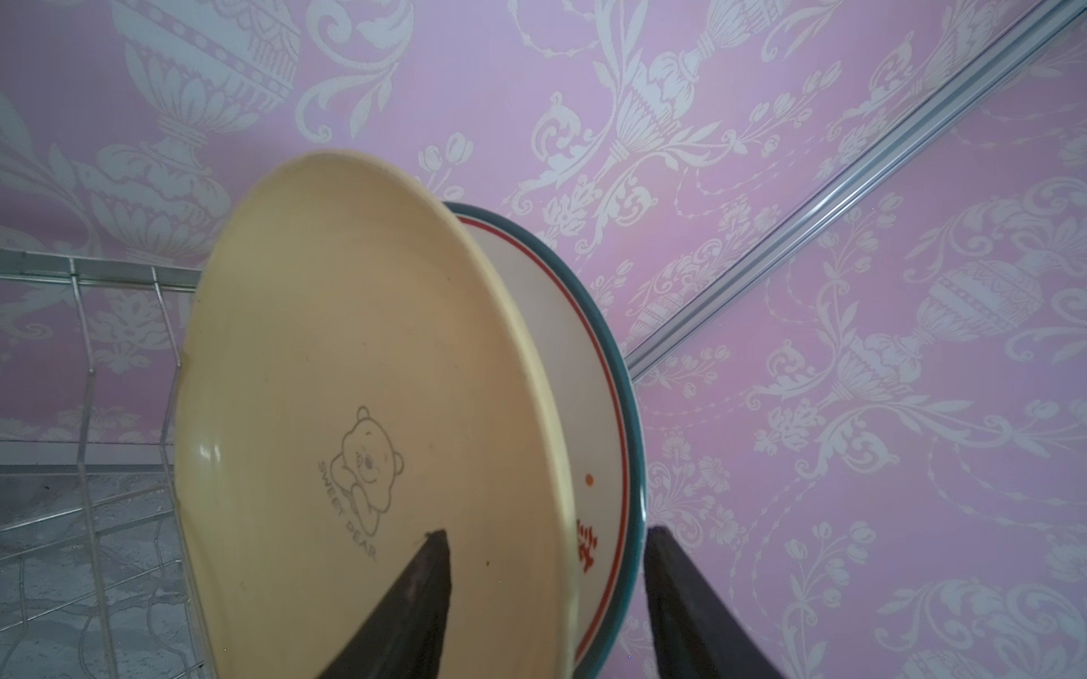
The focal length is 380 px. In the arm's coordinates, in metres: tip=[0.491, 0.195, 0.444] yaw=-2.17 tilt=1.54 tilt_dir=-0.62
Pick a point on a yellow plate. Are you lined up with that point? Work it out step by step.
Yellow plate: at (371, 468)
Going straight down, the gripper lands at: (546, 550)
Gap right in the picture ~ -0.038 m
Gap up in the picture ~ 0.044 m
Picture right, in the arm's axes = (cos(yaw), sin(yaw)) = (cos(-2.17), sin(-2.17)) = (-0.564, -0.826)
Picture up, in the arm's axes = (-sin(yaw), cos(yaw)) = (0.826, -0.564)
Move = gap right * picture right + gap up * picture up = -0.038 * (-0.564, -0.826) + 0.044 * (0.826, -0.564) = (0.058, 0.007) m
Target = tip + move = (0.491, 0.195) + (0.058, 0.007) = (0.549, 0.202) m
Distance to move = sqrt(0.058**2 + 0.007**2) = 0.058 m
Lined up (within 0.02 m)? 0.058 >= 0.02, so no
